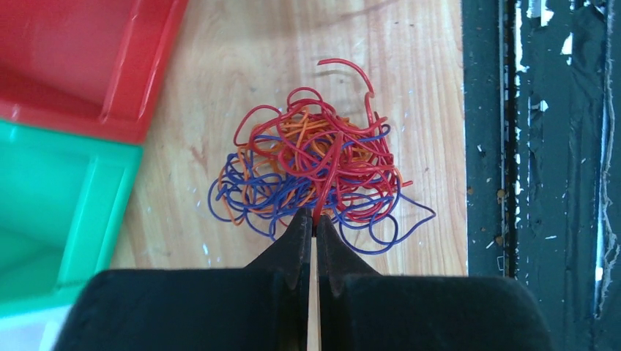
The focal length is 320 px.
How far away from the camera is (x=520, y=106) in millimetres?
235

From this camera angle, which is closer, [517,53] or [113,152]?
[113,152]

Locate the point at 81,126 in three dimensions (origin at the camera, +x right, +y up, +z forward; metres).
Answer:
(-0.136, 0.030, 0.182)

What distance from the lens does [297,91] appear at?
233mm

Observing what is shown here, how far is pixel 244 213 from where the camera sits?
9.67 inches

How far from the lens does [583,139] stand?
23.7 cm

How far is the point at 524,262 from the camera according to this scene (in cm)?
25.6

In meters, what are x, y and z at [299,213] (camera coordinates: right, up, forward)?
(-0.007, -0.015, 0.137)

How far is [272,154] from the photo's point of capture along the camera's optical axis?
22.1 centimetres

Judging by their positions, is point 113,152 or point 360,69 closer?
point 113,152

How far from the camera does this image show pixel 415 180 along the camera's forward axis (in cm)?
24.4

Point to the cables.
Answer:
[315,172]

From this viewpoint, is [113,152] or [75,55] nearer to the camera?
[113,152]

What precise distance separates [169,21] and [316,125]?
0.11 metres

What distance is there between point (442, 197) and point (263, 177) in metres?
0.14

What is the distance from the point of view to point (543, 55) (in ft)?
0.75

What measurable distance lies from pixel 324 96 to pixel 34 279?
0.24 meters

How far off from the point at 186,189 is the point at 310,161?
11.0 cm
